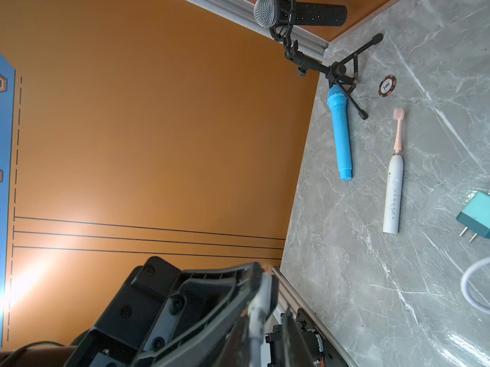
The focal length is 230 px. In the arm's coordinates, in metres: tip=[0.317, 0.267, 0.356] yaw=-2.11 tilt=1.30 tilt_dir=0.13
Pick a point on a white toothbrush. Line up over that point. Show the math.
White toothbrush: at (393, 197)
Where the gripper would land: (266, 329)
Offset right in the image ≈ -0.156 m (measured in the arm's xy plane; from this camera angle, the point appears right of the landing spot)
Offset up in the image ≈ 0.173 m
Image right, in the arm's axes = (cos(yaw), sin(yaw)) = (cos(-2.11), sin(-2.11)) = (-0.513, -0.858)
Image up, in the arm's axes = (-sin(yaw), cos(yaw)) = (0.858, -0.513)
Move = offset right · image right + offset up · image up = -0.156 · (-0.513, -0.858) + 0.173 · (0.858, -0.513) = (0.228, 0.045) m
Goal = tip + move = (0.317, 0.267) + (0.228, 0.045) = (0.545, 0.312) m
Length of the move = √(0.228² + 0.045²) = 0.232 m
Lined up before moving (within 0.02 m)? 0.232 ≥ 0.02, so no
